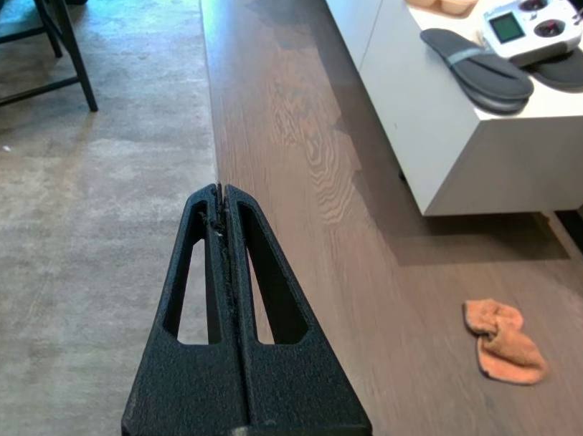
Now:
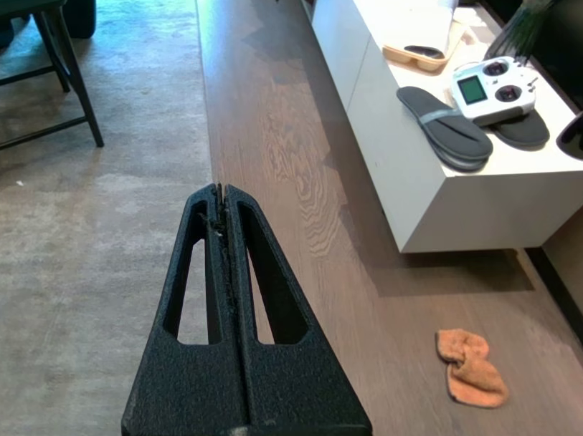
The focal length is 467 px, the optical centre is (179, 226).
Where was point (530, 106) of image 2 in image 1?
[575, 42]
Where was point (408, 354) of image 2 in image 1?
[433, 326]
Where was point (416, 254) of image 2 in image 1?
[440, 218]
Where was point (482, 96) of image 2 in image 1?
[519, 33]
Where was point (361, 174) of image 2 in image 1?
[376, 139]
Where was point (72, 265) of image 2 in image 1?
[61, 232]
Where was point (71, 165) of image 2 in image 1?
[62, 130]
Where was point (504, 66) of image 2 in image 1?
[543, 0]
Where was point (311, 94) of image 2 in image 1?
[320, 58]
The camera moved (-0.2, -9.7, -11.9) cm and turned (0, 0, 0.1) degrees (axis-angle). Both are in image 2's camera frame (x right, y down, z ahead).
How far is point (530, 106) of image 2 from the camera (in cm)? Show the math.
Same point in image 1: (575, 42)
Lens distortion: too large to triangulate
Depth by eye ≈ 103.2 cm
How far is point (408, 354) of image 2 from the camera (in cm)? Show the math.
Same point in image 1: (433, 326)
Lens distortion: small
Without the rotation = (433, 326) rotated by (0, 0, -0.1) degrees = (433, 326)
Parallax in y = 326 - 354 = -28 px
Pixels from centre = 326 - 226 = 100 px
Depth = (focal length · move down - pixels from centre · move ahead) / parallax = (467 · (-9.7) - 100 · (-11.9)) / (-28) = (-4529.9 - (-1190)) / (-28) = -3339.9 / (-28) = 119.3 cm
